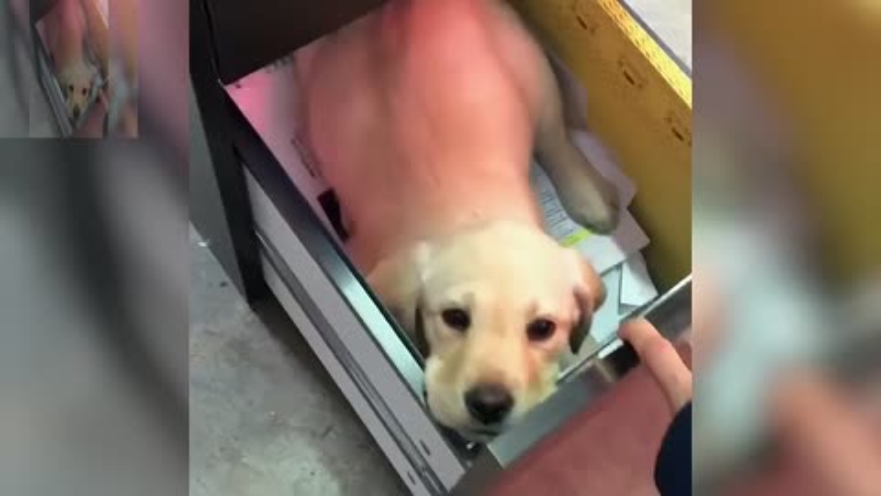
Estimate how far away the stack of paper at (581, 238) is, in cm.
105.7
